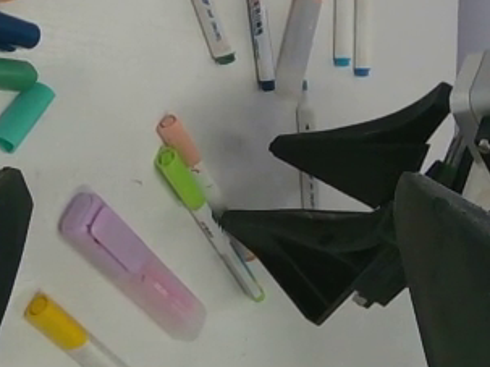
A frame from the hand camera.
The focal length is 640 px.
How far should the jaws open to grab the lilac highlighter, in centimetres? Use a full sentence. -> The lilac highlighter measures 2.3 cm across.
